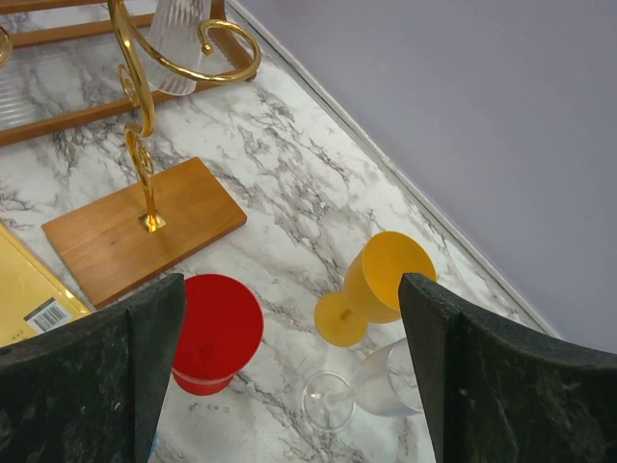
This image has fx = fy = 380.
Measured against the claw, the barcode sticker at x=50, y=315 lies left.
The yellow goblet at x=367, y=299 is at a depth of 14.4 inches.
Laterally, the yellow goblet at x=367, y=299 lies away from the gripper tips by 2.5 inches to the right.
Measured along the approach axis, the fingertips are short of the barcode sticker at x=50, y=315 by 4.3 inches.
